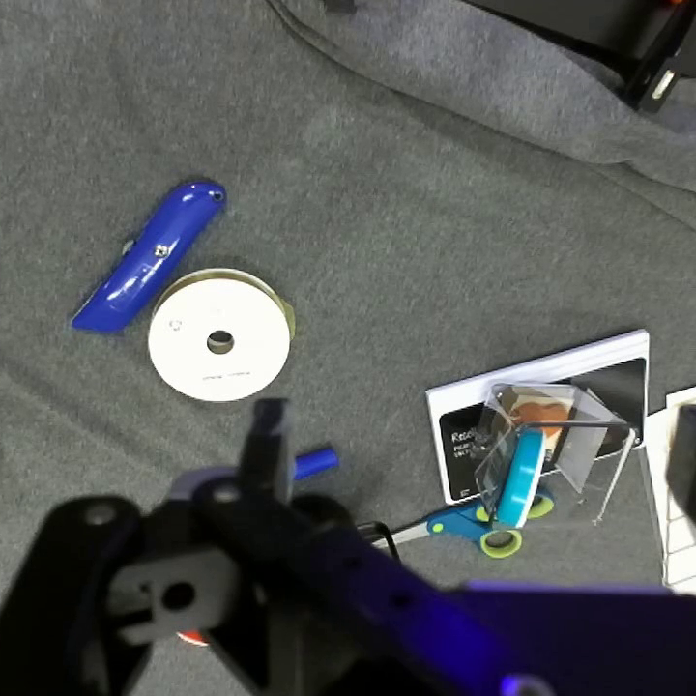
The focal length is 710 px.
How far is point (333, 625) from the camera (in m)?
0.085
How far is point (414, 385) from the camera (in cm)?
60.0
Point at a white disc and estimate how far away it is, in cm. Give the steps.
Location: (221, 336)
Edges: (150, 326), (287, 353)
Size in pixels = sqrt((287 - 150)^2 + (353 - 326)^2) = 140 px
Real size ≈ 10.1 cm
Distance from the camera = focal length * real size / size in pixels = 710 * 10.1 / 140 = 51.2 cm
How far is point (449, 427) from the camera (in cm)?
62.1
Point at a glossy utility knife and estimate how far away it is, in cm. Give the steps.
Location: (183, 216)
Edges: (96, 331), (211, 181)
Size in pixels = sqrt((211 - 96)^2 + (331 - 181)^2) = 189 px
Real size ≈ 13.5 cm
Distance from the camera = focal length * real size / size in pixels = 710 * 13.5 / 189 = 50.7 cm
